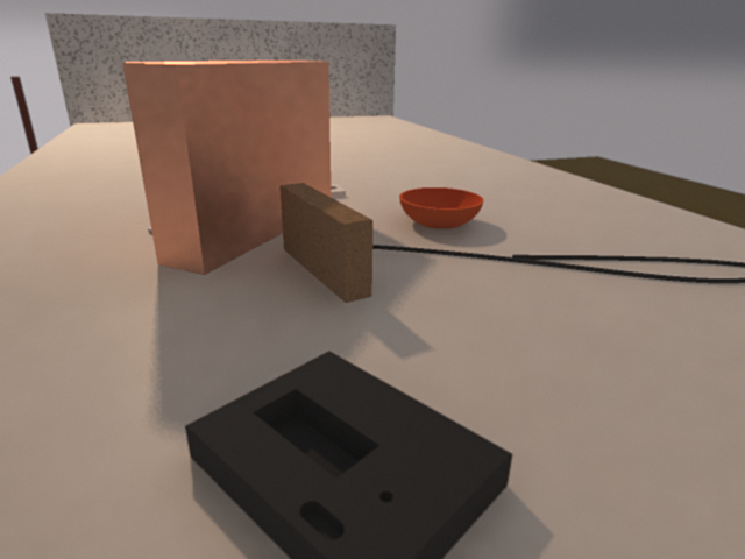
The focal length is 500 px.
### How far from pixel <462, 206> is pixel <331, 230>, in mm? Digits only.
258

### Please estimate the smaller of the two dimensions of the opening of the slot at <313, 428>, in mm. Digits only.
27

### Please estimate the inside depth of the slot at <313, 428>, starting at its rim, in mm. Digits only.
19

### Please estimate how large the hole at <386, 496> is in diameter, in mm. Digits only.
6

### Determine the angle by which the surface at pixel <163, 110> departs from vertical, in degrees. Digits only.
0

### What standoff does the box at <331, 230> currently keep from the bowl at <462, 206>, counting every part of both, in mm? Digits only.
119

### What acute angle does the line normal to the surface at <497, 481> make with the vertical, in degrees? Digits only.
90

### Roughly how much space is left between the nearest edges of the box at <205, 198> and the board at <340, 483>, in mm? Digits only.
193

